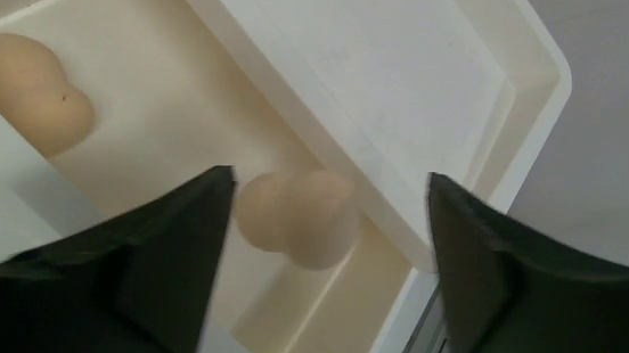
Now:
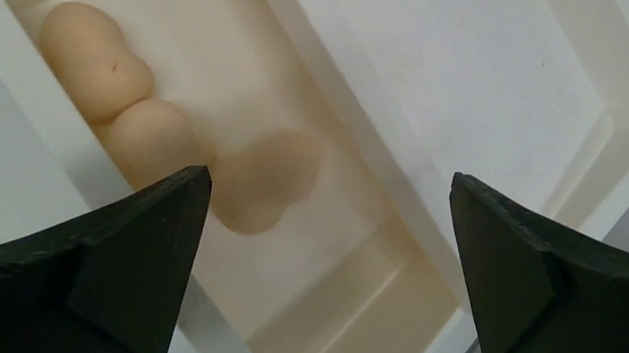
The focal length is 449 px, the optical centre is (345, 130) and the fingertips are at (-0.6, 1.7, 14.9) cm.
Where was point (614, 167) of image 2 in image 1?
[520, 126]
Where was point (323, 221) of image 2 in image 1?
[278, 213]
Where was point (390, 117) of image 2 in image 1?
[328, 106]
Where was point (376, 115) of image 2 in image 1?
[316, 106]
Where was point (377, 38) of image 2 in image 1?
[305, 37]
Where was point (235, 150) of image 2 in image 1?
[183, 156]
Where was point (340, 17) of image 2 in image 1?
[270, 23]
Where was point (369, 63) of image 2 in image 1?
[303, 61]
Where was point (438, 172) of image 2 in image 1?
[376, 149]
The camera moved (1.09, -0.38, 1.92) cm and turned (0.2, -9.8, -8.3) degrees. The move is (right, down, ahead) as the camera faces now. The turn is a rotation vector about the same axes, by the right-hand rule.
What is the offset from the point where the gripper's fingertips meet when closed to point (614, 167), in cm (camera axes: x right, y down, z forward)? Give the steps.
Same point in image 1: (520, 126)
Lens distortion: small
Corrected for the turn = (520, 126) rotated by (-0.2, 9.8, 8.3) degrees = (614, 161)
Disparity in y = 161 − 167 = -6 px, too small to triangulate
Estimated depth ≈ 25.9 cm
Right of the camera ≈ 15.7 cm
Down from the camera ≈ 2.2 cm
Offset = (right, down, depth) − fingertips = (15.7, 2.2, 25.9) − (-0.6, 1.7, 14.9) = (16.3, 0.5, 11.0) cm
Between the fingers? no
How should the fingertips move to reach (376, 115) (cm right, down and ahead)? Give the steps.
Same point in image 1: (316, 106)
Lens distortion: small
Corrected for the turn = (316, 106) rotated by (-0.2, 9.8, 8.3) degrees = (396, 109)
Disparity in x = 396 − 376 = 20 px
Pixels from centre = 396 − 345 = 51 px
Depth = (focal length × move right − pixels from centre × move ahead) / disparity = (449 × 1.09 − 51 × 1.92) / 20 = (489.41 − 97.92) / 20 = 391.49 / 20 = 19.6 cm
Right of the camera = (x − centre x) × depth / focal length = (376 − 345) × 19.6 / 449 = 1.4 cm
Down from the camera = (y − centre y) × depth / focal length = (115 − 130) × 19.6 / 449 = -0.7 cm
Offset = (right, down, depth) − fingertips = (1.4, -0.7, 19.6) − (-0.6, 1.7, 14.9) = (2.0, -2.4, 4.7) cm
Between the fingers? no
